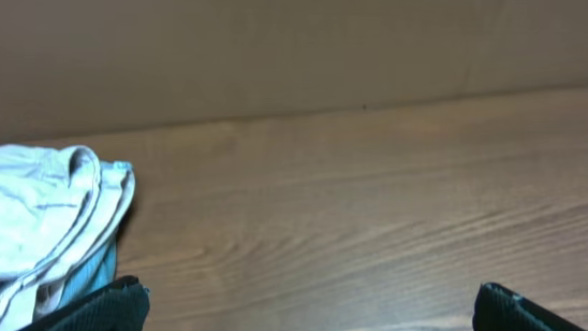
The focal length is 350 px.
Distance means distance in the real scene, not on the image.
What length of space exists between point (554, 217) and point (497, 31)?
295mm

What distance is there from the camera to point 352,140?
1.811ft

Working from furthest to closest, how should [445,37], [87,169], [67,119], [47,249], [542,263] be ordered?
[67,119], [445,37], [87,169], [542,263], [47,249]

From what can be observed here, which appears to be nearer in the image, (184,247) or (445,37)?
(184,247)

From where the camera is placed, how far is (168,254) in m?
0.415

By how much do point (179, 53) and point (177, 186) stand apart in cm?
18.9

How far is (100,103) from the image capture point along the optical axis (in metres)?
0.556

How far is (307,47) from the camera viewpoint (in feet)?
1.698

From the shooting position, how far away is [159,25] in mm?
474

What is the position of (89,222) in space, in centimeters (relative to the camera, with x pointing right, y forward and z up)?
(-22.3, 38.9, -6.3)

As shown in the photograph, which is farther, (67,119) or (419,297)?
(67,119)

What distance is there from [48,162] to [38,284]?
0.550ft

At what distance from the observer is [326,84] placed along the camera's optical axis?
0.569 m

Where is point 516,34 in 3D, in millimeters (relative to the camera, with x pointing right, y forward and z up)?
(354, 536, 207)

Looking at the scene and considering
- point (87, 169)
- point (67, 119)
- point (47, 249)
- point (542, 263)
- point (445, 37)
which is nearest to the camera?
point (47, 249)

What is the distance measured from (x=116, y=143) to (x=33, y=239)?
0.244 metres

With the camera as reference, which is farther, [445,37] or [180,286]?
[445,37]

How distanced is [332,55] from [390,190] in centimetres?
22.3

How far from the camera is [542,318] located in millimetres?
69

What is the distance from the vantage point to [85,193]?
0.398m

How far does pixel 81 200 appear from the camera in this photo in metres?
0.391

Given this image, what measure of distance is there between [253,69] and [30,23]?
287 mm

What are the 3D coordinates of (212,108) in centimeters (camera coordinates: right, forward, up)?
(-13.2, 58.3, 9.4)
